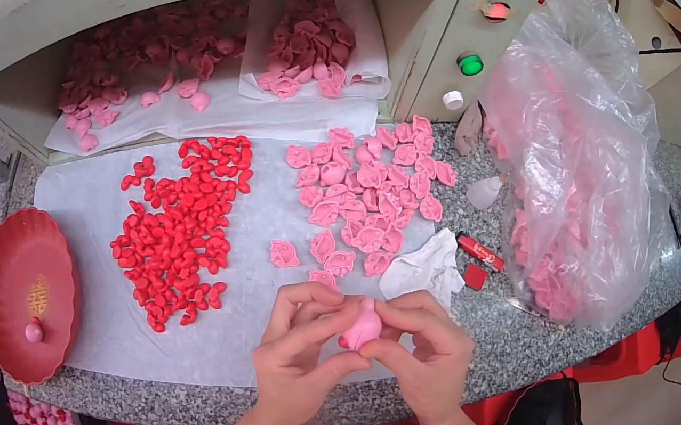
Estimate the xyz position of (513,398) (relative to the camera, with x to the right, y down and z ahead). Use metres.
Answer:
(0.363, 0.385, 0.530)

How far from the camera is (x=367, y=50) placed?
41.7 cm

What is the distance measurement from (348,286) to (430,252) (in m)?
0.107

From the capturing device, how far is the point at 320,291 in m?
0.236

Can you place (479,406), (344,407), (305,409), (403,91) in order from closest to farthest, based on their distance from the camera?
(305,409)
(344,407)
(403,91)
(479,406)

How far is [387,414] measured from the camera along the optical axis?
0.326 m

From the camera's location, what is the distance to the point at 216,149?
402 mm

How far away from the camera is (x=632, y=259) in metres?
0.269

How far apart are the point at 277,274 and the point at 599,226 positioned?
0.398 metres

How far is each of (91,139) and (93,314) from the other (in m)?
0.254

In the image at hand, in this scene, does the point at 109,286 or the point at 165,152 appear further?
the point at 165,152

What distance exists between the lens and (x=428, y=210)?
1.297ft

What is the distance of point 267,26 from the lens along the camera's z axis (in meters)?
0.442

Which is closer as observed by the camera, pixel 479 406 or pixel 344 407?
pixel 344 407

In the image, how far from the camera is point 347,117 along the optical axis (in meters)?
0.421

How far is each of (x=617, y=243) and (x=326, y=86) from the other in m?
0.432

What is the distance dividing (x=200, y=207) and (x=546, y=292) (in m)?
0.461

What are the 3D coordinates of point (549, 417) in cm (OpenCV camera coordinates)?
(44.2, 42.6, 47.9)

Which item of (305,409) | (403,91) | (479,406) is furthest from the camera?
(479,406)

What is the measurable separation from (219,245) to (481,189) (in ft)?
1.068

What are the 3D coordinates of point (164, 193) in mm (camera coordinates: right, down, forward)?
(-221, -25, 370)

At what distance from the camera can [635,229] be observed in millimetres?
277
